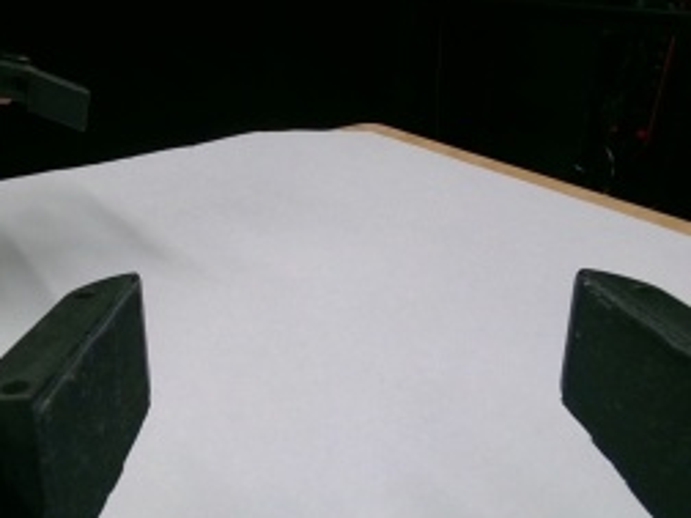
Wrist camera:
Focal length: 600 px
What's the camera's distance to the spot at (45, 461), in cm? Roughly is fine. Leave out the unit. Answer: 6
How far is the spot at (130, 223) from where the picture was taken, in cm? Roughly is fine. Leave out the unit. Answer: 43
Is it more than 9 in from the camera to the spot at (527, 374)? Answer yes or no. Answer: yes
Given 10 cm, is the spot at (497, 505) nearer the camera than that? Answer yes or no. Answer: no
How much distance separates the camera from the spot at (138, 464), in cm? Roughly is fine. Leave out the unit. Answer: 23
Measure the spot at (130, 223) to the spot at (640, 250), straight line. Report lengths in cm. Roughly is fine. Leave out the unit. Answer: 36
